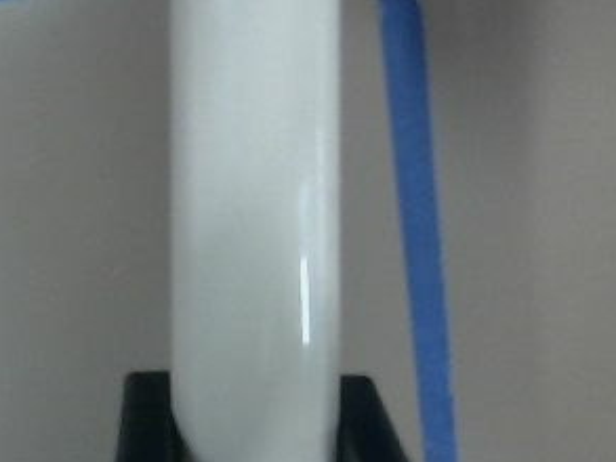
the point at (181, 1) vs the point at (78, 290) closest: the point at (181, 1)
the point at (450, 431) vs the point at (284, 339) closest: the point at (284, 339)
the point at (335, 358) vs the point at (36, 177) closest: the point at (335, 358)
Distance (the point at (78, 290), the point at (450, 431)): 4.7 in
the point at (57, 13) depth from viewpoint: 9.0 in
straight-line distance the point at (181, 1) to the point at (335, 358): 2.2 in
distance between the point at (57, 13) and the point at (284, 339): 5.0 in
